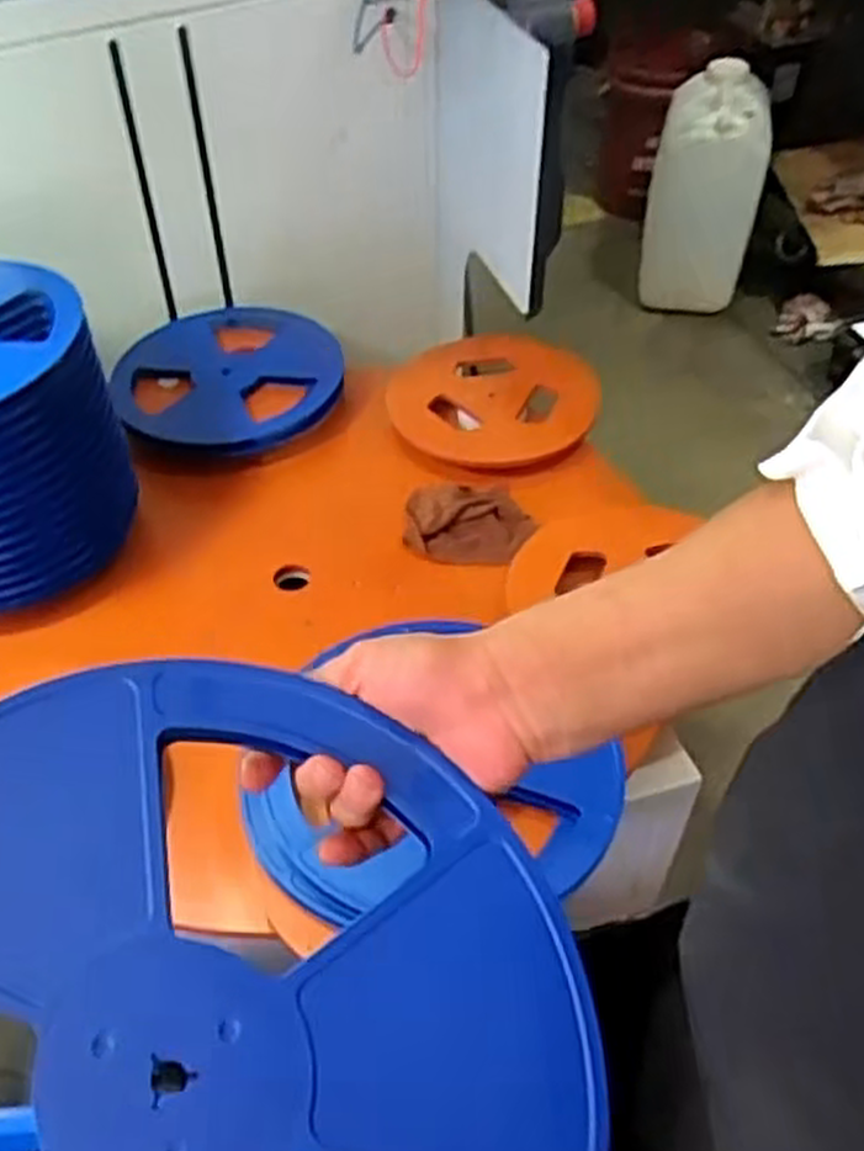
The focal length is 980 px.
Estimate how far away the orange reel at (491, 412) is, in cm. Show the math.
Endpoints: (386, 413), (601, 392)
Physical size ≈ 28.5 cm
Size in the image = sqrt((601 - 386)^2 + (413 - 392)^2) = 216 px
Depth = focal length * physical size / size in the image = 980 * 28.5 / 216 = 129.3 cm
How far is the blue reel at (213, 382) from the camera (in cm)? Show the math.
Endpoints: (110, 382), (344, 382)
Physical size ≈ 32.8 cm
Size in the image = 344 - 110 = 234 px
Depth = focal length * physical size / size in the image = 980 * 32.8 / 234 = 137.4 cm
